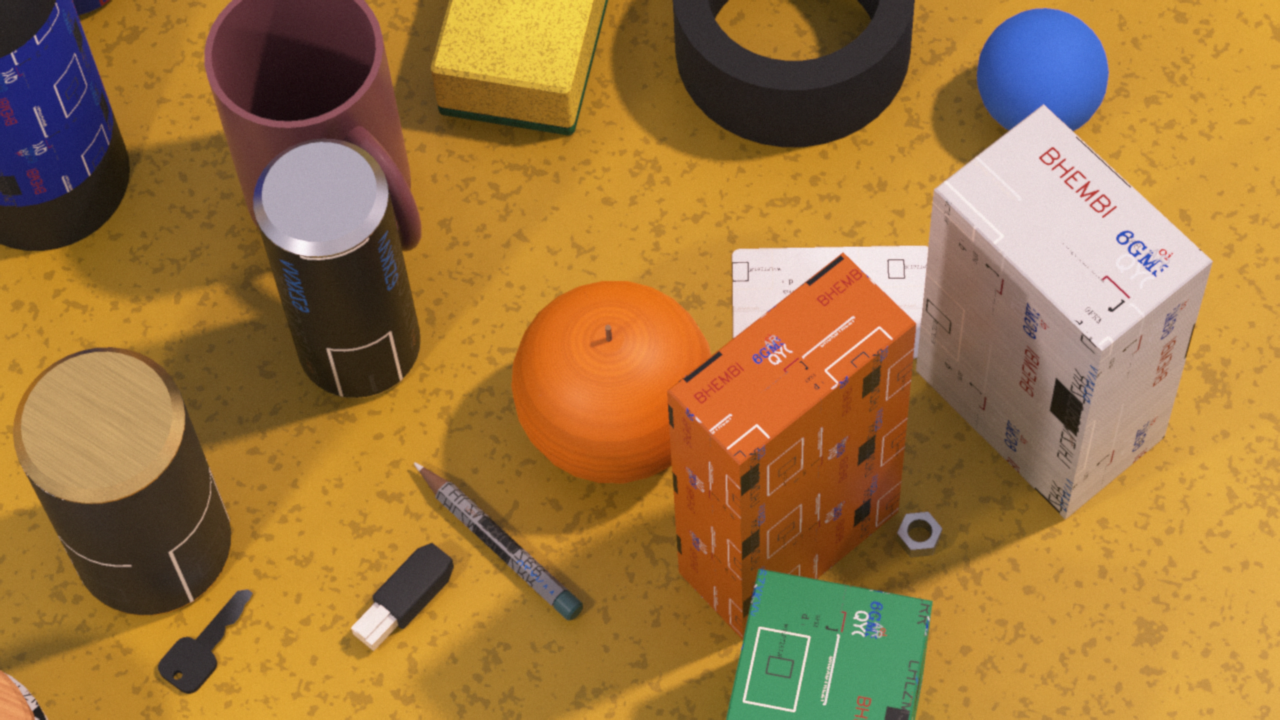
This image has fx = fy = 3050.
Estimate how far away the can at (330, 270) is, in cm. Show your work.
Physical size ≈ 5.2 cm
Opposite edges: (276, 284), (402, 252)
Size in the image = √((402 - 276)² + (284 - 252)²) = 130 px
Depth = focal length · physical size / size in the image = 3050 · 5.2 / 130 = 122.0 cm
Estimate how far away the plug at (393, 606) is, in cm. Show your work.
Physical size ≈ 5.0 cm
Opposite edges: (361, 640), (444, 552)
Size in the image = √((444 - 361)² + (640 - 552)²) = 121 px
Depth = focal length · physical size / size in the image = 3050 · 5.0 / 121 = 126.0 cm
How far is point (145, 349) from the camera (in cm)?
131.1
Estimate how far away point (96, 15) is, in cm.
139.0
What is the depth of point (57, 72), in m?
1.24
